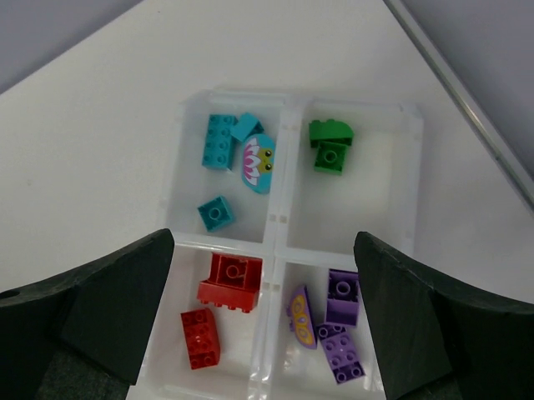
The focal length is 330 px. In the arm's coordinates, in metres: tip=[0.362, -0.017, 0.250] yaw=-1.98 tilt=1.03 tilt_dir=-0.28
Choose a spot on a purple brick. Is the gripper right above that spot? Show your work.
Purple brick: at (299, 312)
Going straight down, the gripper lands at: (312, 242)
Offset right in the image ~ -0.012 m
Offset up in the image ~ -0.071 m
Image right, in the arm's axes = (cos(yaw), sin(yaw)) = (cos(-1.98), sin(-1.98)) = (-0.398, -0.917)
Image up, in the arm's axes = (-sin(yaw), cos(yaw)) = (0.917, -0.398)
Move = offset right * image right + offset up * image up = -0.012 * (-0.398, -0.917) + (-0.071) * (0.917, -0.398) = (-0.060, 0.039) m
Target = tip + move = (0.362, -0.017) + (-0.060, 0.039) = (0.302, 0.022) m
Distance to move = sqrt((-0.060)**2 + 0.039**2) = 0.072 m
Lined up (within 0.02 m)? 0.072 >= 0.02, so no
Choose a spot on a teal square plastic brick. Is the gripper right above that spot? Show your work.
Teal square plastic brick: at (215, 212)
Going straight down, the gripper lands at: (312, 242)
Offset right in the image ~ -0.108 m
Offset up in the image ~ 0.033 m
Image right, in the arm's axes = (cos(yaw), sin(yaw)) = (cos(-1.98), sin(-1.98)) = (-0.398, -0.917)
Image up, in the arm's axes = (-sin(yaw), cos(yaw)) = (0.917, -0.398)
Move = offset right * image right + offset up * image up = -0.108 * (-0.398, -0.917) + 0.033 * (0.917, -0.398) = (0.073, 0.086) m
Target = tip + move = (0.362, -0.017) + (0.073, 0.086) = (0.435, 0.069) m
Distance to move = sqrt(0.073**2 + 0.086**2) = 0.113 m
Lined up (within 0.02 m)? 0.113 >= 0.02, so no
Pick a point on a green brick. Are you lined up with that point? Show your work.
Green brick: at (332, 131)
Going straight down, the gripper lands at: (312, 242)
Offset right in the image ~ 0.026 m
Offset up in the image ~ 0.118 m
Image right, in the arm's axes = (cos(yaw), sin(yaw)) = (cos(-1.98), sin(-1.98)) = (-0.398, -0.917)
Image up, in the arm's axes = (-sin(yaw), cos(yaw)) = (0.917, -0.398)
Move = offset right * image right + offset up * image up = 0.026 * (-0.398, -0.917) + 0.118 * (0.917, -0.398) = (0.098, -0.071) m
Target = tip + move = (0.362, -0.017) + (0.098, -0.071) = (0.460, -0.088) m
Distance to move = sqrt(0.098**2 + (-0.071)**2) = 0.121 m
Lined up (within 0.02 m)? 0.121 >= 0.02, so no
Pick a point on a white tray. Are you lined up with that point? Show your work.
White tray: at (385, 170)
Going straight down, the gripper lands at: (312, 242)
Offset right in the image ~ 0.083 m
Offset up in the image ~ 0.081 m
Image right, in the arm's axes = (cos(yaw), sin(yaw)) = (cos(-1.98), sin(-1.98)) = (-0.398, -0.917)
Image up, in the arm's axes = (-sin(yaw), cos(yaw)) = (0.917, -0.398)
Move = offset right * image right + offset up * image up = 0.083 * (-0.398, -0.917) + 0.081 * (0.917, -0.398) = (0.041, -0.108) m
Target = tip + move = (0.362, -0.017) + (0.041, -0.108) = (0.403, -0.125) m
Distance to move = sqrt(0.041**2 + (-0.108)**2) = 0.116 m
Lined up (within 0.02 m)? 0.116 >= 0.02, so no
